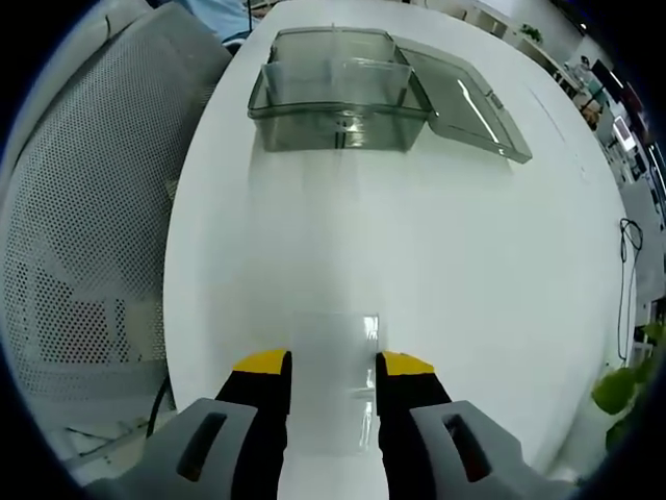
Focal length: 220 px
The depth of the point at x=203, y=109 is 0.180 meters.
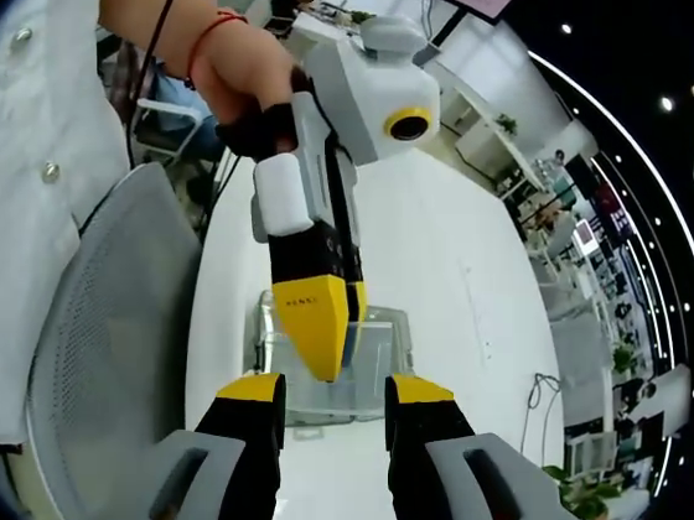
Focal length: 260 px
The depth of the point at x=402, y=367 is 0.365 meters.
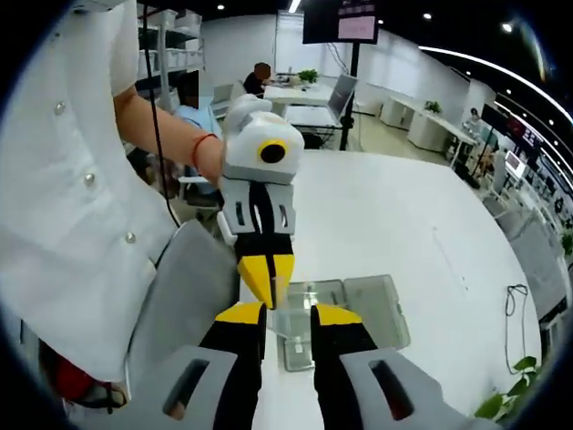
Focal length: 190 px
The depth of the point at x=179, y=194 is 1.033 meters.
